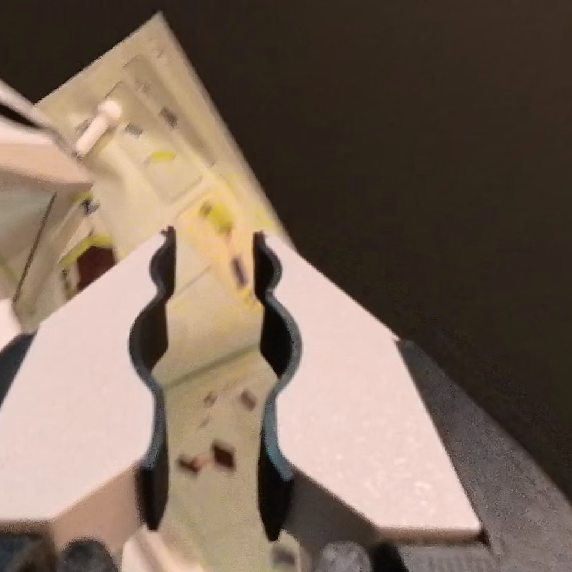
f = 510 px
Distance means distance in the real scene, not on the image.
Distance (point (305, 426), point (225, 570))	18.1 centimeters
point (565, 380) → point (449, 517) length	14.8 centimeters
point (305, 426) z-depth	7.8 centimeters
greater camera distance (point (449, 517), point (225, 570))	Point (225, 570)
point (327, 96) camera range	19.2 centimeters
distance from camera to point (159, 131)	19.8 centimeters
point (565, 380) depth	19.5 centimeters
